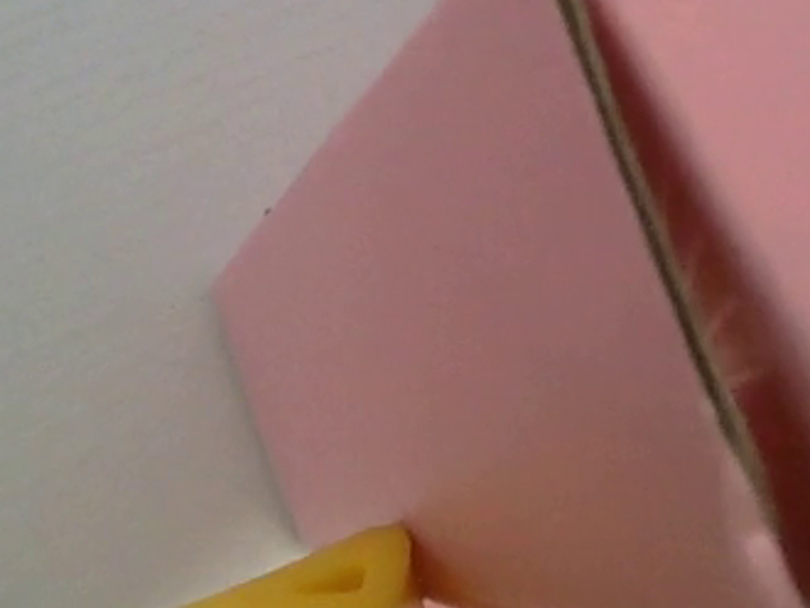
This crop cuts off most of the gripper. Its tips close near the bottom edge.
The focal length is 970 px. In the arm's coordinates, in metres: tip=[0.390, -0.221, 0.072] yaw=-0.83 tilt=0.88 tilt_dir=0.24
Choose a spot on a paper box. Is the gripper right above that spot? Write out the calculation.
Paper box: pixel (789, 248)
Spot straight below the gripper: (551, 582)
Error right in the picture: about -0.010 m, ignoring height (the point only appears right of the landing spot because of the viewpoint)
Error up in the picture: about 0.021 m
Picture right, in the arm's axes = (cos(yaw), sin(yaw)) = (cos(-0.83), sin(-0.83)) = (0.675, -0.738)
Picture up, in the arm's axes = (-sin(yaw), cos(yaw)) = (0.738, 0.675)
Move = error right * picture right + error up * picture up = -0.010 * (0.675, -0.738) + 0.021 * (0.738, 0.675) = (0.009, 0.022) m
New position = tip + move = (0.390, -0.221) + (0.009, 0.022) = (0.399, -0.199) m
Distance to move = sqrt(0.009^2 + 0.022^2) = 0.024 m
Lined up (within 0.02 m)? 0.024 >= 0.02, so no
